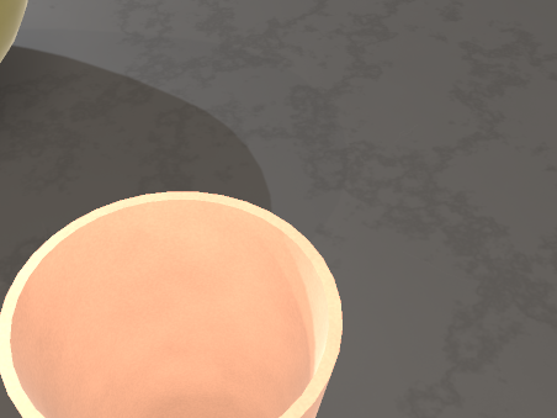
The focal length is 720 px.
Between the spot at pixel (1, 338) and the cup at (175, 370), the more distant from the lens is the cup at (175, 370).
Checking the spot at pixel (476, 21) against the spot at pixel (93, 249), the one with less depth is the spot at pixel (93, 249).
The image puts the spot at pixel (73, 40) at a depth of 436 millimetres.
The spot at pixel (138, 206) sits 183 millimetres from the camera.
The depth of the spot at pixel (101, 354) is 202 millimetres.
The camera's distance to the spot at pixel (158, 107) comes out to 391 millimetres.
